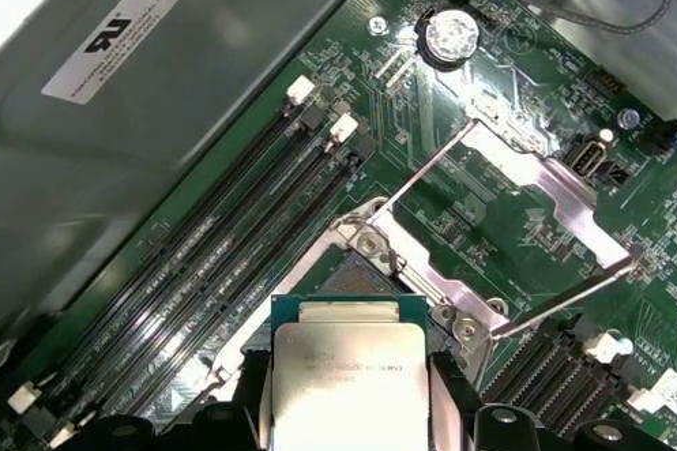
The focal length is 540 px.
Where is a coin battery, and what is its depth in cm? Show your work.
Position in the image: (451, 33)
Endpoints: (415, 43), (479, 38)
Apparent size = √((479 - 415)² + (43 - 38)²) = 64 px
Physical size ≈ 2.4 cm
Depth = focal length × physical size / apparent size = 540 × 2.4 / 64 = 20.2 cm
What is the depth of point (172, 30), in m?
0.117
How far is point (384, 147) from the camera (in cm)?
20.5
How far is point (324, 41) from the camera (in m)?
0.210
